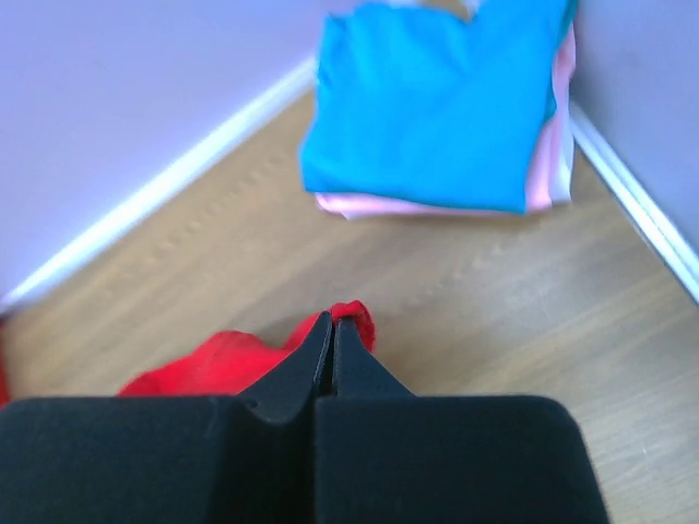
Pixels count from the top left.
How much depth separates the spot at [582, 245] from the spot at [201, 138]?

around 18.2 centimeters

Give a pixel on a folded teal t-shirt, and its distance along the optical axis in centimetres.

[438, 104], 38.4 centimeters

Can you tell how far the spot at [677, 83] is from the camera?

around 29.6 centimeters

